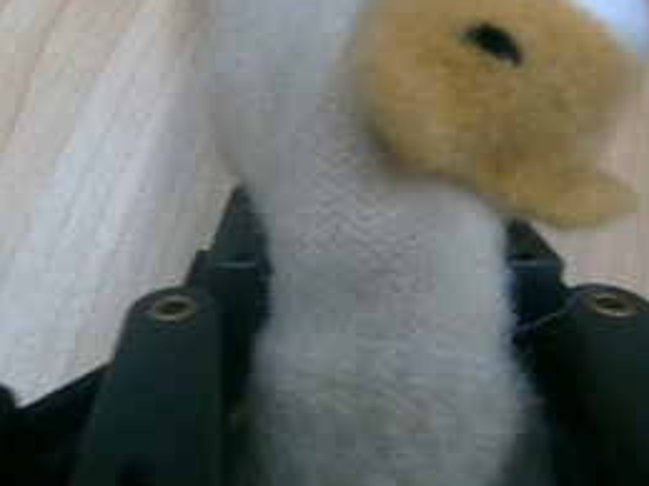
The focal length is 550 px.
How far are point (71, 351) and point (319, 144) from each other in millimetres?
63

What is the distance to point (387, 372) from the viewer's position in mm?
72

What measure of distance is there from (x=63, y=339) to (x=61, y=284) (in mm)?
11

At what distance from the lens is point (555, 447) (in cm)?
7.5

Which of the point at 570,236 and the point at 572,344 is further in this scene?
the point at 570,236

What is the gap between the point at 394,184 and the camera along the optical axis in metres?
0.076

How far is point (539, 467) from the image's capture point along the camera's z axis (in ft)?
0.245

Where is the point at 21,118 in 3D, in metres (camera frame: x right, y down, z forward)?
(-0.066, -0.027, 0.118)

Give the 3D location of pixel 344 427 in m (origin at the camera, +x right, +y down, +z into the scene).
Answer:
(0.003, 0.024, 0.072)

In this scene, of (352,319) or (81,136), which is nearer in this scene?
(352,319)

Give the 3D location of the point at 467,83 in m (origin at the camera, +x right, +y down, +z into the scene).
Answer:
(0.020, -0.023, 0.077)

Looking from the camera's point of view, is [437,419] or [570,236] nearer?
[437,419]

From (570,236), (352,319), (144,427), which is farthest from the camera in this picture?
(570,236)

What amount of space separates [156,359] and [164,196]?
5.6cm

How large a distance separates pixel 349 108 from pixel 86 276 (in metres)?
0.064

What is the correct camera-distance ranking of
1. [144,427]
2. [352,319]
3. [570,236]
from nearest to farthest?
[144,427]
[352,319]
[570,236]

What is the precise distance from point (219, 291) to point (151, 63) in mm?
72

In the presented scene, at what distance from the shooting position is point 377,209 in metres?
0.075

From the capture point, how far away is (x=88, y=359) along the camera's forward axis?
0.333ft

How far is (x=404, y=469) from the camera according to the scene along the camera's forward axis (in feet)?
0.234

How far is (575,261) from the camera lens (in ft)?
0.367

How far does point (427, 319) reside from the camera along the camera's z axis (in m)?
0.074

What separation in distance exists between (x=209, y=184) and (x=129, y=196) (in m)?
0.017
